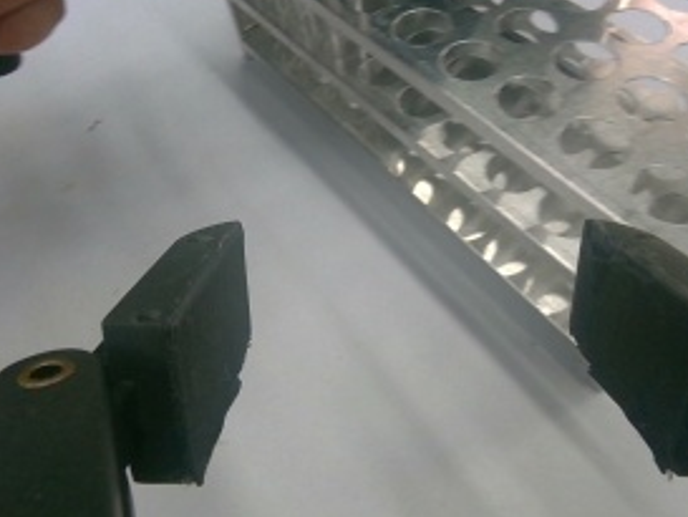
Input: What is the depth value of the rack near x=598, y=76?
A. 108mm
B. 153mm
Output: B
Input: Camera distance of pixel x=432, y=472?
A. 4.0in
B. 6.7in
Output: B
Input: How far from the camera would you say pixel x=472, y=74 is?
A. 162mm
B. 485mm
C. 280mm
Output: A
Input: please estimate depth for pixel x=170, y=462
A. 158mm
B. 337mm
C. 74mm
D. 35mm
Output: C
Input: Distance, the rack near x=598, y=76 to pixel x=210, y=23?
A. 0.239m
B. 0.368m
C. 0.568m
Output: A
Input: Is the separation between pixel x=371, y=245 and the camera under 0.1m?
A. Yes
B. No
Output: B
